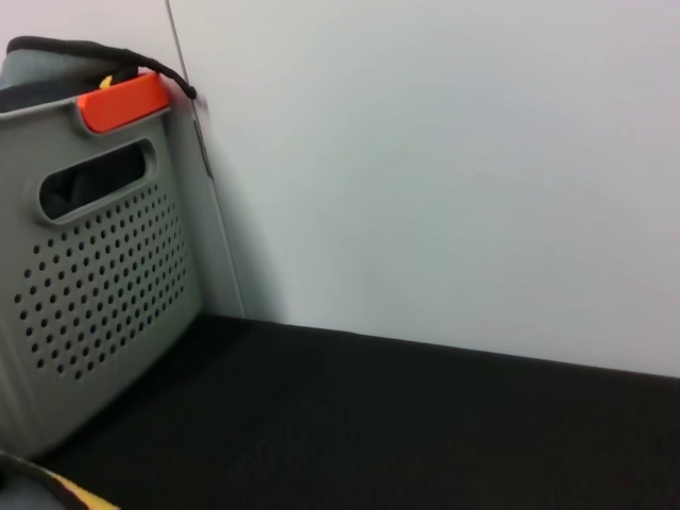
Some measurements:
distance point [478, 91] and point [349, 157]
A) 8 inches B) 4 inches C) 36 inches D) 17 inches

B

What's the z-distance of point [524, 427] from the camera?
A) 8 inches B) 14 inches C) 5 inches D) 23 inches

B

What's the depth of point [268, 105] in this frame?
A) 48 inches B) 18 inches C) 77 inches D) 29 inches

B

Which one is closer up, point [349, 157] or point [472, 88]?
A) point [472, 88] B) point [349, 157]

A

